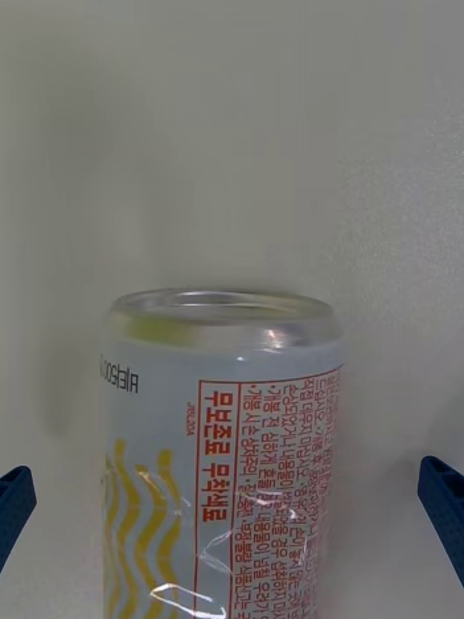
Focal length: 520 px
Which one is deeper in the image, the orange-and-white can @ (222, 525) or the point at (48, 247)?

point at (48, 247)

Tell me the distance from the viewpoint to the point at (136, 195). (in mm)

136

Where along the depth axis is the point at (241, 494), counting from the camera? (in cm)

9.6

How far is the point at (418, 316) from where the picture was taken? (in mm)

132

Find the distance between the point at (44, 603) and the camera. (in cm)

15.7

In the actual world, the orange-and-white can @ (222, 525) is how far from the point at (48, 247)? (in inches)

3.4

